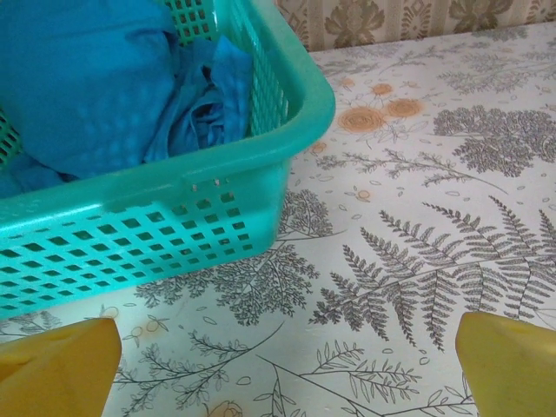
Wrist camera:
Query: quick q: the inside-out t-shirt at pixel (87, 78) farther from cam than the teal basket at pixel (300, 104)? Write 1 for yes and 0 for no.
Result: 1
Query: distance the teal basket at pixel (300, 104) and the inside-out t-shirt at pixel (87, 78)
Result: 20.3 cm.
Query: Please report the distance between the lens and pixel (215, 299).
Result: 19.6 cm.
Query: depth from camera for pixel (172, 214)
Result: 14.8 cm.
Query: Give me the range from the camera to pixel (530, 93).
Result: 29.2 cm.
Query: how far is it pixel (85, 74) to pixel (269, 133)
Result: 21.2 cm.
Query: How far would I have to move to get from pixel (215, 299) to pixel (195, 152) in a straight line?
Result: 10.9 cm.
